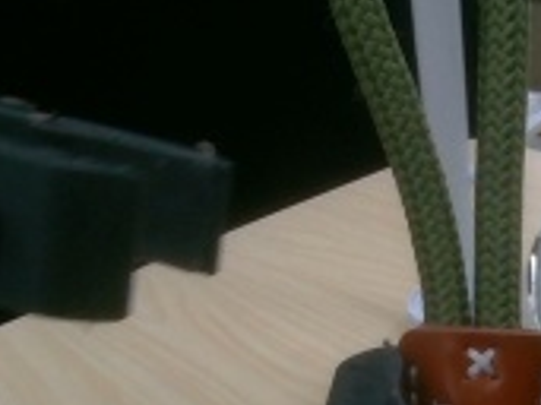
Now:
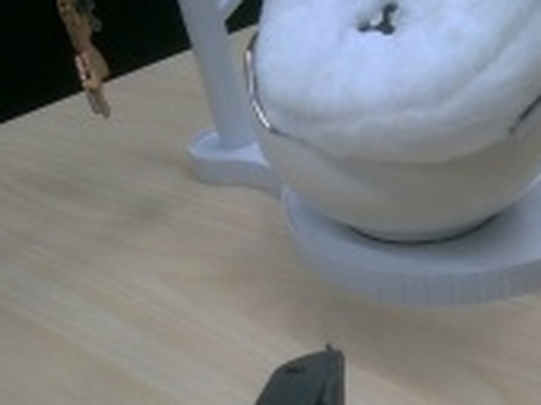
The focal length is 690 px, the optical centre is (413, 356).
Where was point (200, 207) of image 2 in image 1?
hidden
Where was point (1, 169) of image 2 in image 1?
[212, 298]
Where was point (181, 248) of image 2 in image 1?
out of view
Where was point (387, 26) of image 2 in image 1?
out of view
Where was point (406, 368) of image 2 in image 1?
out of view
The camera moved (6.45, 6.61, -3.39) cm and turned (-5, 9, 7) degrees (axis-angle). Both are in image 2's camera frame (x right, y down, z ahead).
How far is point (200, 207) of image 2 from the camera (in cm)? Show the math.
Match in image 1: hidden, so can't triangulate
Estimated depth ~ 36.7 cm
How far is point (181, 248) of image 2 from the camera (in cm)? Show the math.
Match in image 1: out of view, so can't triangulate
Estimated depth ~ 33.7 cm
